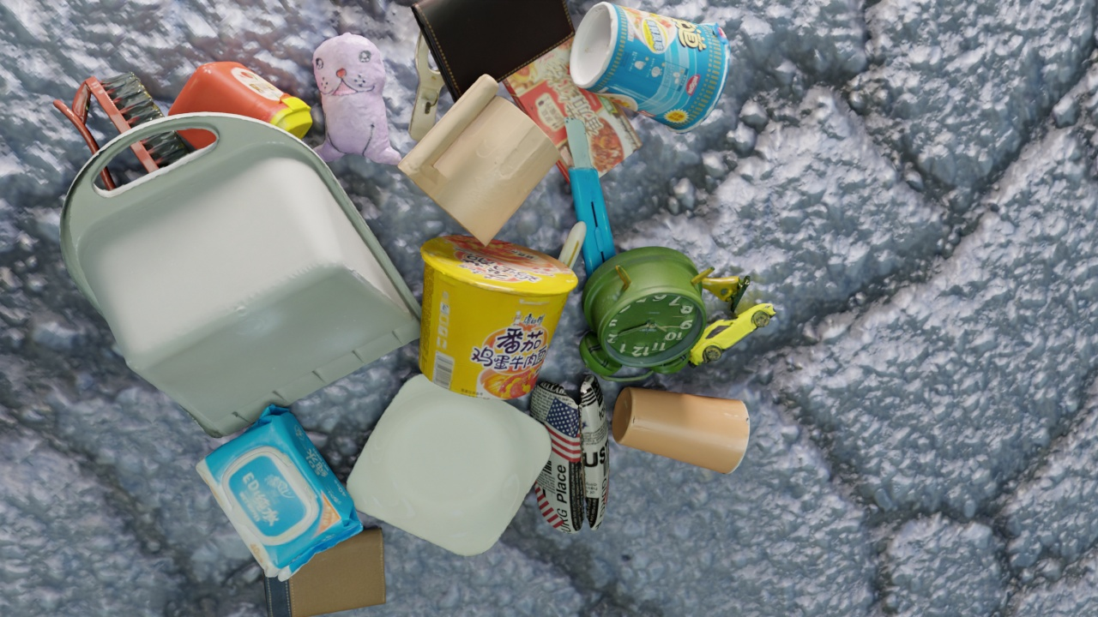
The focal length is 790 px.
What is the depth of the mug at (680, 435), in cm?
80.1
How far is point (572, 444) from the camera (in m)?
0.752
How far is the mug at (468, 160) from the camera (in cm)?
66.5
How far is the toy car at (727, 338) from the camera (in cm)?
80.2
